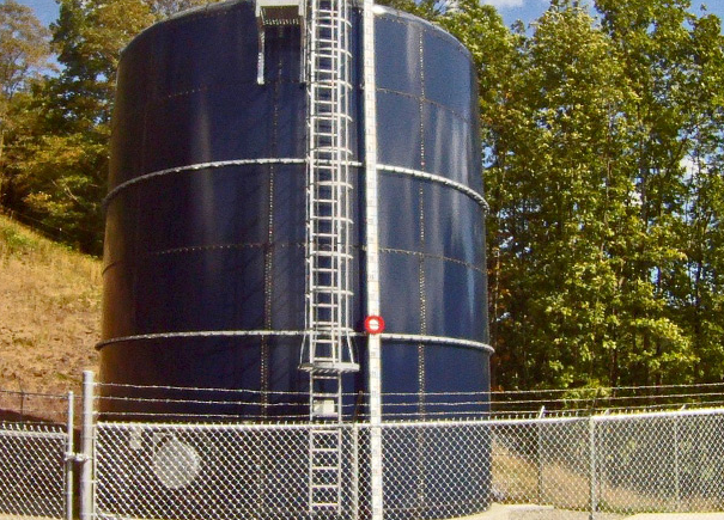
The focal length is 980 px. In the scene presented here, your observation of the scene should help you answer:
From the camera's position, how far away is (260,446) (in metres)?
12.5

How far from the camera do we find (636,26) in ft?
100

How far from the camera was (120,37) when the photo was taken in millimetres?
39272

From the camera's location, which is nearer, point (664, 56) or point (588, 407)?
point (588, 407)

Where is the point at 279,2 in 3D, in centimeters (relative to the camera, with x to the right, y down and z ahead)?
(-117, -361, 1392)

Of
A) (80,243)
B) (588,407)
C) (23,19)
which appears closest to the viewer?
(588,407)

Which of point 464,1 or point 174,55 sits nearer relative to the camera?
point 174,55

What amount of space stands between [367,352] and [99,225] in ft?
90.4

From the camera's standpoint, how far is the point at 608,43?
1097 inches

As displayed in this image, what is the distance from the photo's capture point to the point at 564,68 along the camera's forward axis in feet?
90.1

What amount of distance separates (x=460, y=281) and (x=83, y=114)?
102 ft

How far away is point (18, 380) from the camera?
22618 mm

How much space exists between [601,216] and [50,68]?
31.8 metres

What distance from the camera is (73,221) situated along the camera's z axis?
38.9 m

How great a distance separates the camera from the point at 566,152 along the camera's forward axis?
26740 millimetres

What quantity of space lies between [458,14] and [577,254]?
33.8 feet

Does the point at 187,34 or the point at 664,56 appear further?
the point at 664,56

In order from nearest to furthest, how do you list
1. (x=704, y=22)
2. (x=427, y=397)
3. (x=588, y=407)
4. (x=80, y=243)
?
1. (x=427, y=397)
2. (x=588, y=407)
3. (x=704, y=22)
4. (x=80, y=243)

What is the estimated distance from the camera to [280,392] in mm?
12905

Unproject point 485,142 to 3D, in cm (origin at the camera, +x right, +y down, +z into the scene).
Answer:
(372, -354, 3006)

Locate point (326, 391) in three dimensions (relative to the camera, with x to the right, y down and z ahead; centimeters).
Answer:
(-48, 176, 1296)

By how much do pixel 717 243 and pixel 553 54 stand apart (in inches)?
302

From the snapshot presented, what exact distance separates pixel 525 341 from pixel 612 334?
7.52 ft
